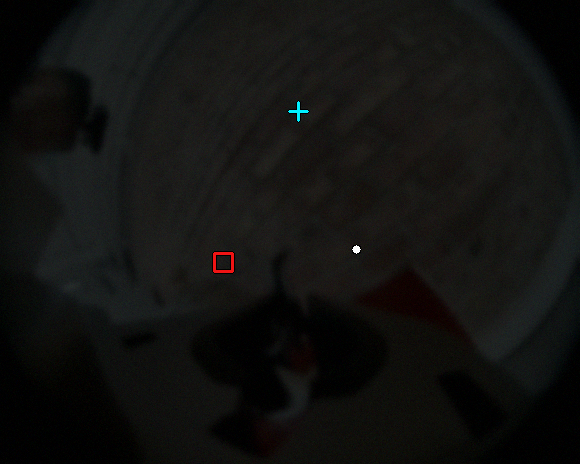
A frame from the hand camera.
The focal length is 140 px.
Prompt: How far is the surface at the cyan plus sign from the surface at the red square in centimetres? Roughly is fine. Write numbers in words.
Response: forty-four centimetres

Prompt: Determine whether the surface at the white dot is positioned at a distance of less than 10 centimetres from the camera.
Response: no

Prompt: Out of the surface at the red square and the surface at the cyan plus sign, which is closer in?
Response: the surface at the cyan plus sign

